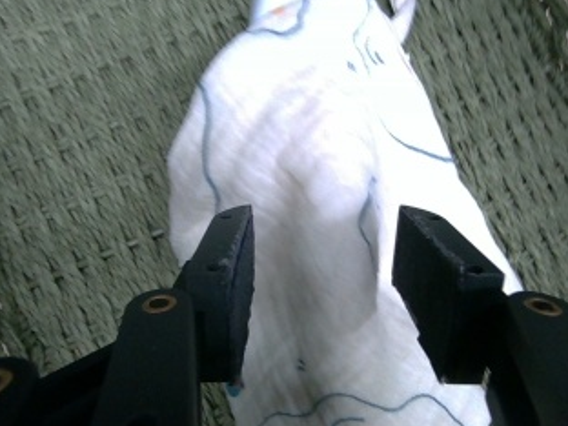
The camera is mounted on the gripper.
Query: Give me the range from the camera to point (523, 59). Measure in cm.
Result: About 17.3 centimetres.
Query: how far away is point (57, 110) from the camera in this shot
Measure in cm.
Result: About 16.6 centimetres.
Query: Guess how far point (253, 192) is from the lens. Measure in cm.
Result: About 12.6 centimetres.
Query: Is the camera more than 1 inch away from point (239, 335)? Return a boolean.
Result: True
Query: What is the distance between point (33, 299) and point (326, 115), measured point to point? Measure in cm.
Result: About 13.7 centimetres.
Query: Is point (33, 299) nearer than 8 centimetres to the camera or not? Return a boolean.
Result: False
